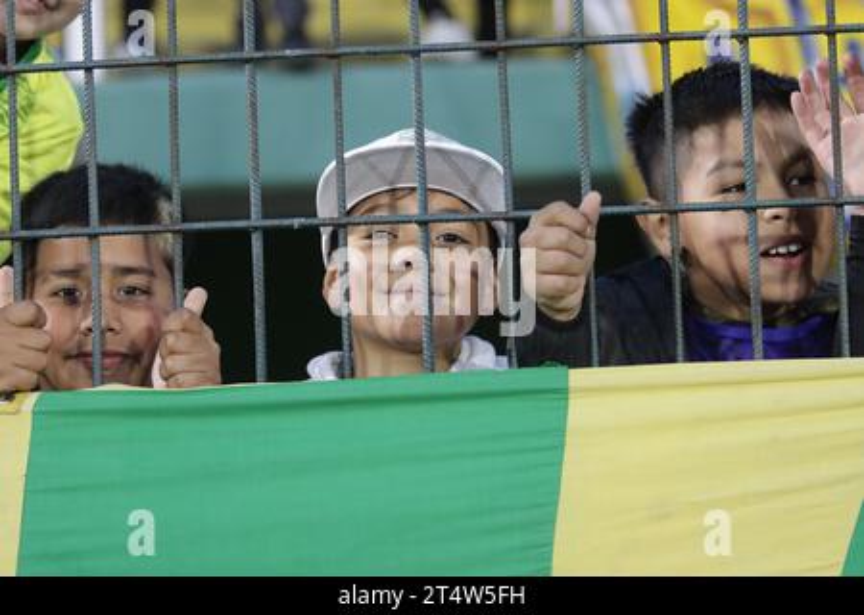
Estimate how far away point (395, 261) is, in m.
5.914
